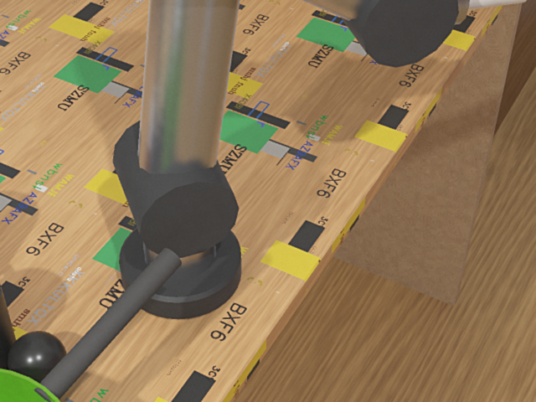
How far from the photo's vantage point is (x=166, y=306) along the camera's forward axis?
1.022 m

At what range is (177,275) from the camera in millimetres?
1030

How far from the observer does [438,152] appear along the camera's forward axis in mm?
1819

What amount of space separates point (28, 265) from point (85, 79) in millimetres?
333

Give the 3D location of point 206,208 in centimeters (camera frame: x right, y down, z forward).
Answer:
(-5.9, 0.8, 95.1)

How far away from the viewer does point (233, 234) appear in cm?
108.2

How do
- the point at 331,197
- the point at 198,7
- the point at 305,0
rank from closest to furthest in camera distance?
the point at 198,7 → the point at 305,0 → the point at 331,197

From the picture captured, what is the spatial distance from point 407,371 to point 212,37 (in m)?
1.245

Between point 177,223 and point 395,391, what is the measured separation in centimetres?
107.4

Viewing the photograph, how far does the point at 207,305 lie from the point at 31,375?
193 mm

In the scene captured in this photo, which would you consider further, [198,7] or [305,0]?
[305,0]

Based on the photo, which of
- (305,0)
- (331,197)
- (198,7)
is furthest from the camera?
(331,197)

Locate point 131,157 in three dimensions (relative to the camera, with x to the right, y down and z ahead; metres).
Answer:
(-0.133, -0.043, 0.970)

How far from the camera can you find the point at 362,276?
6.948 feet

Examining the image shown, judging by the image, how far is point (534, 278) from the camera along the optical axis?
6.946ft

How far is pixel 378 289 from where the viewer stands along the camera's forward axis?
2.093 meters

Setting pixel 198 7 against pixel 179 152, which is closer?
pixel 198 7

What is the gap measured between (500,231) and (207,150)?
141.4cm

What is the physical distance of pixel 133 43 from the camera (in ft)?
4.550

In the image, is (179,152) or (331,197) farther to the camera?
(331,197)

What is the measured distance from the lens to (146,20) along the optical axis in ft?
4.678

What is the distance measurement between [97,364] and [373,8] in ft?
1.449

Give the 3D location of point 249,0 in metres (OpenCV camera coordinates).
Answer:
(-0.026, -0.295, 1.464)
